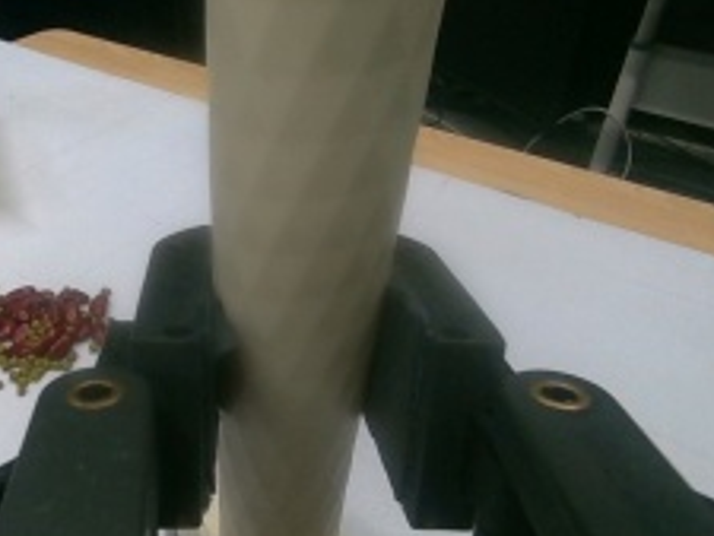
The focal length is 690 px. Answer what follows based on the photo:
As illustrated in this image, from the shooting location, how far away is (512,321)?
1.183ft

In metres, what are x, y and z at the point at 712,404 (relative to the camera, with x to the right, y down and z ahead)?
(0.151, 0.059, 0.331)

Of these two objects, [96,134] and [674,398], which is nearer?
[674,398]

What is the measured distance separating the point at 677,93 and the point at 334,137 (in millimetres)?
1725

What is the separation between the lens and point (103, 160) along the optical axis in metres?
0.456

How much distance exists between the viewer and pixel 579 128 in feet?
5.881

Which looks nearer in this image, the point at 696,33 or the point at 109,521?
the point at 109,521

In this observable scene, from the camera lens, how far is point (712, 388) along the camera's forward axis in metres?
0.338

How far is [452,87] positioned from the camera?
79.40 inches

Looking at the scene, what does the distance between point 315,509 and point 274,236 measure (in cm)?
5.6

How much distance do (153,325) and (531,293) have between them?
0.324 metres

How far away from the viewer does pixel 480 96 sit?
1.950 meters

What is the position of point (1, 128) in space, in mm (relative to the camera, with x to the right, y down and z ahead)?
(-268, -106, 484)

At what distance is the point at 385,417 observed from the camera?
0.297 ft

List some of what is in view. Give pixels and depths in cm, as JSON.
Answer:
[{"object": "pale post", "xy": [322, 172], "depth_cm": 7.3}]

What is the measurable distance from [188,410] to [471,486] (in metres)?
0.034

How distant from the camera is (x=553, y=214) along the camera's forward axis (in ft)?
1.457

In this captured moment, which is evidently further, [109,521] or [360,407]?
[360,407]
